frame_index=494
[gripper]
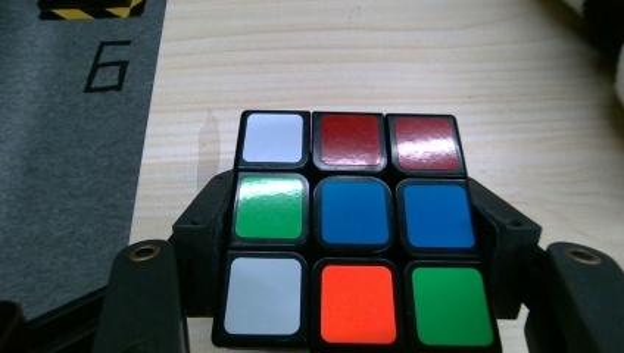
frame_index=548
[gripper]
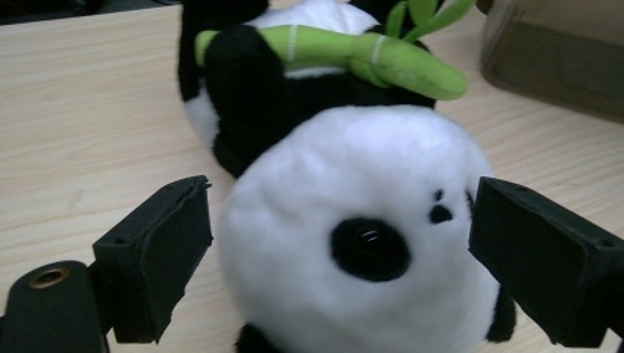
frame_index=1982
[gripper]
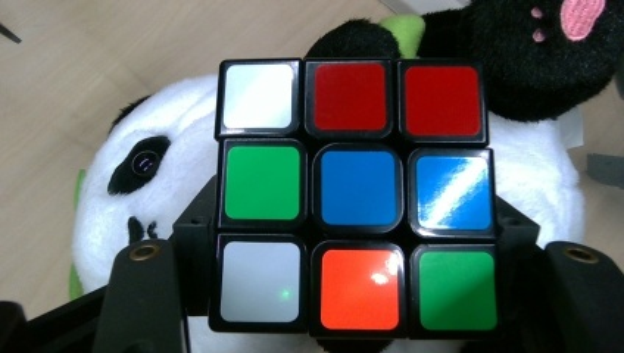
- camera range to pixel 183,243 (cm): 7.2
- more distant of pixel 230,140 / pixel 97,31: pixel 97,31
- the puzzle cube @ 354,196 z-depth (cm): 6.8
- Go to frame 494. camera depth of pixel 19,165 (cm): 85.3
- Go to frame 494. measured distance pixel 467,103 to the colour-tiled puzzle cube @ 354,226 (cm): 12.9
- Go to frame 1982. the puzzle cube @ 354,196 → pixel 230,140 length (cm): 3.1
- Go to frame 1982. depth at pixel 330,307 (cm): 6.4
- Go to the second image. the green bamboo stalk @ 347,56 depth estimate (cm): 14.6
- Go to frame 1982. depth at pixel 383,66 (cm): 7.4
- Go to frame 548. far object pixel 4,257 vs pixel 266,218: pixel 4,257
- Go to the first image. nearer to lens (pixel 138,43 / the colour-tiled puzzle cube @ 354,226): colour-tiled puzzle cube @ 354,226
